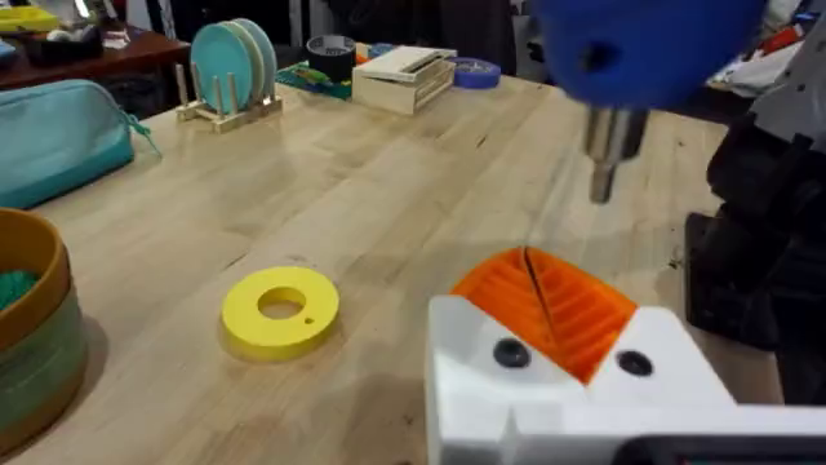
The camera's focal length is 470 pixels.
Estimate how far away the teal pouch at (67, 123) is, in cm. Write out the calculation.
True span ≈ 12.0 cm
Edges: (67, 80), (67, 191)
Span in pixels = 191 - 80 = 111 px
Distance from the camera = focal length * true span / span in pixels = 470 * 12.0 / 111 = 50.8 cm
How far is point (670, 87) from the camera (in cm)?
7.8
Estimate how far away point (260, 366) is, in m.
0.339
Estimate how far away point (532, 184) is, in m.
0.587
